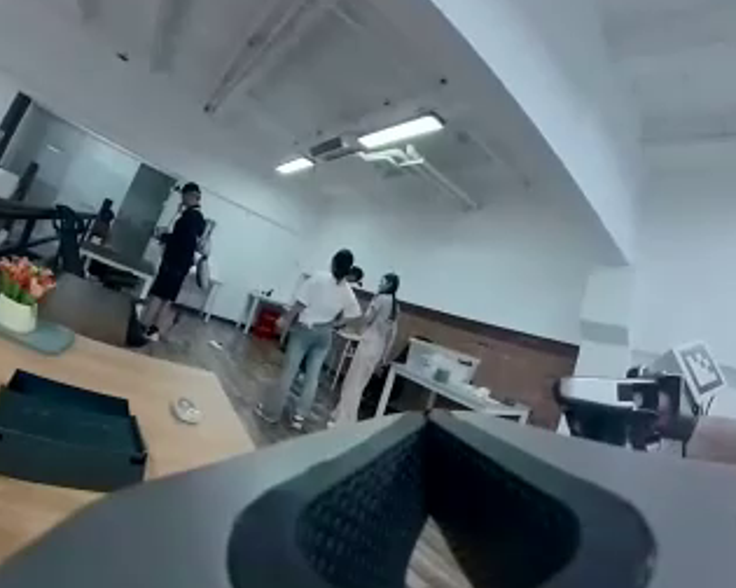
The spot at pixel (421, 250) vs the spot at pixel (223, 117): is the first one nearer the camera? yes
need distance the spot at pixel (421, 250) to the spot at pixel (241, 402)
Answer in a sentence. They're about 2.78 m apart.
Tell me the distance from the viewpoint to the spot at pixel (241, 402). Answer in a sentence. It's about 3.16 m away.
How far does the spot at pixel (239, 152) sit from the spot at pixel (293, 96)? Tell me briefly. ~2.20 m
